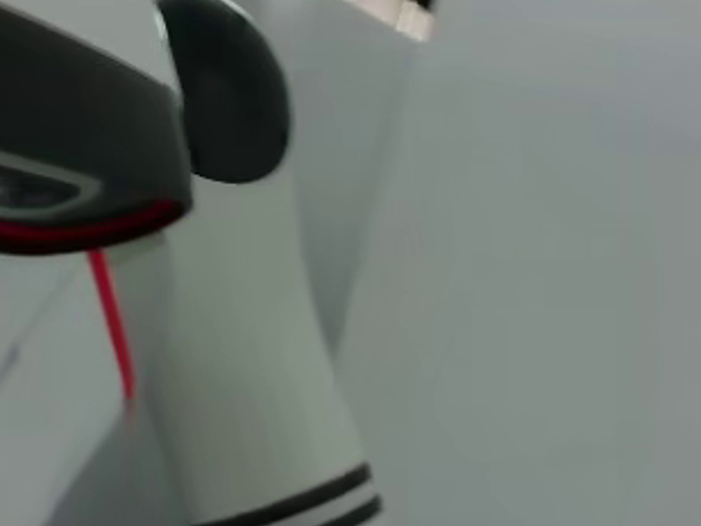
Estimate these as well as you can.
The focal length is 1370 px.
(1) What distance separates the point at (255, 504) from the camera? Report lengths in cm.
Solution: 49.6
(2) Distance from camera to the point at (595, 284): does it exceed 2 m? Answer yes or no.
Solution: no
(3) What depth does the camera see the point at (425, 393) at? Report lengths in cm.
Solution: 85.6
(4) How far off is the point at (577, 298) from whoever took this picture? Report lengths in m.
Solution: 0.822
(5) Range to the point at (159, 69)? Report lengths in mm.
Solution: 289
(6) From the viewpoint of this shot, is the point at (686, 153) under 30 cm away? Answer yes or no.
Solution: no
